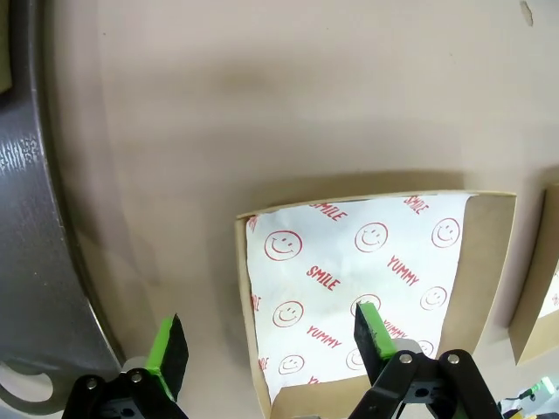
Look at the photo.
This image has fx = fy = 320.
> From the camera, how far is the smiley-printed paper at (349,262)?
Around 6.4 inches.
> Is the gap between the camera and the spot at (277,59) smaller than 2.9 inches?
No.
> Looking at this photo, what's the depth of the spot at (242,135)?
Around 5.6 inches.
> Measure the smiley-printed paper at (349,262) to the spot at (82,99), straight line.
Around 6.4 inches.
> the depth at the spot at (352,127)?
Around 5.6 inches.
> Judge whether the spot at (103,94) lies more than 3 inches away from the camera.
Yes.
